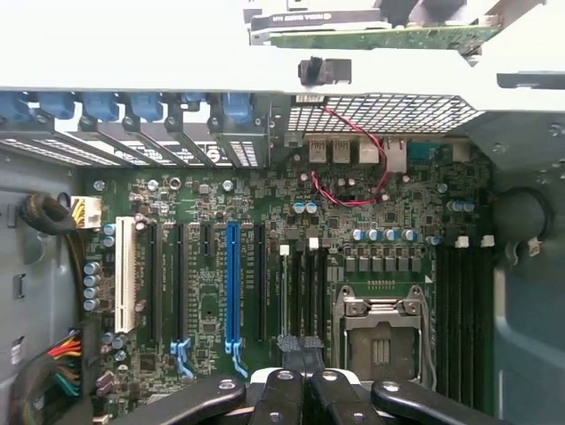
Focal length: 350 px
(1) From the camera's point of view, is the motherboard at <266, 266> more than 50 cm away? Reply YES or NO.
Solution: NO
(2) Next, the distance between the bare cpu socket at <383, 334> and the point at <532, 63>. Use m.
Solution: 0.206 m
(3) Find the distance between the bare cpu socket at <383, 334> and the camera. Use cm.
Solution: 27.6 cm
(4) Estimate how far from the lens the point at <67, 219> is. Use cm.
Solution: 23.3 cm
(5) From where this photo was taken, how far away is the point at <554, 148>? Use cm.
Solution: 18.5 cm
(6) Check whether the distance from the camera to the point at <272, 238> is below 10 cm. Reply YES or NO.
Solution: NO
